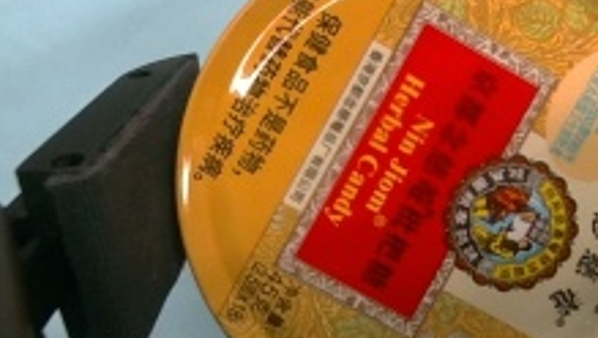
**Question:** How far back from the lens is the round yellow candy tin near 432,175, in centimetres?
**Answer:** 7.1

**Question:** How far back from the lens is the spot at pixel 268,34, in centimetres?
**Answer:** 7.4

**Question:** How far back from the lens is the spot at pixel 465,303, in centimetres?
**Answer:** 7.1

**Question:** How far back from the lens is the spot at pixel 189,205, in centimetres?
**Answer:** 7.5

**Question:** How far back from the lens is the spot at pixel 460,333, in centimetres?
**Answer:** 7.1

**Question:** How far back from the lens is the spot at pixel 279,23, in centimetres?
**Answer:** 7.4

